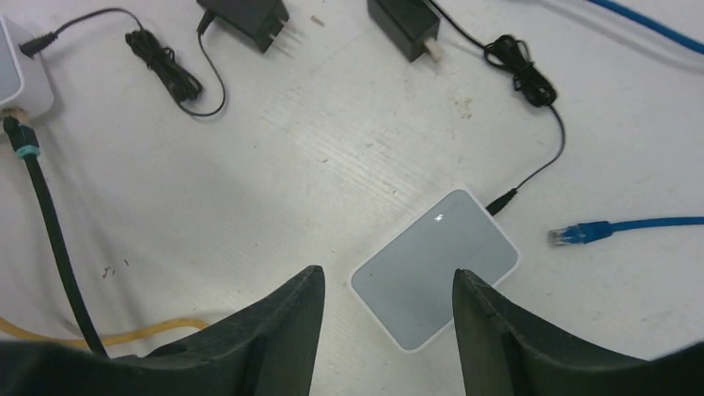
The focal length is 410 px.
Operator: Is the gripper's alignment error with respect to the small black plug at pixel <397, 23> at most 20 millimetres?
Robot: yes
Operator: Estimate from the photo: is the black power adapter at pixel <264, 27> more than 300 millimetres from the gripper's fingertips in a straight line?
Robot: no
